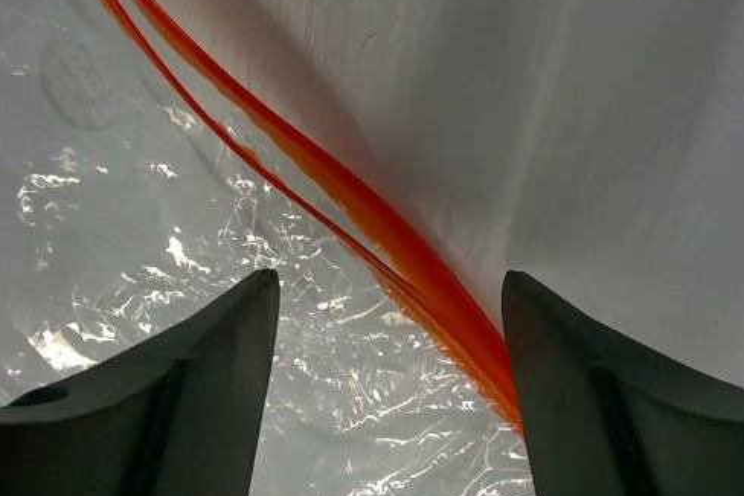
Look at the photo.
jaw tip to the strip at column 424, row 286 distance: 1.7 centimeters.
